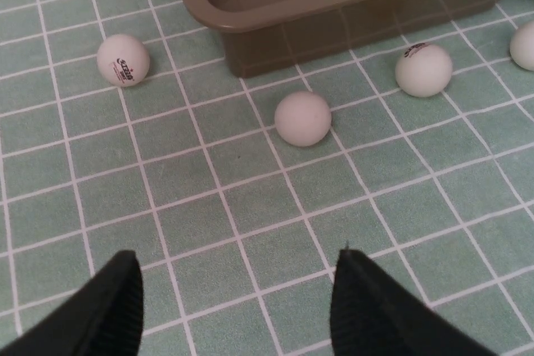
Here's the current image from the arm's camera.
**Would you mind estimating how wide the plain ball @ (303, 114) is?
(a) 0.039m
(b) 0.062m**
(a) 0.039m

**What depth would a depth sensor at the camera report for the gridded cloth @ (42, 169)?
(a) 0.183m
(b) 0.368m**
(b) 0.368m

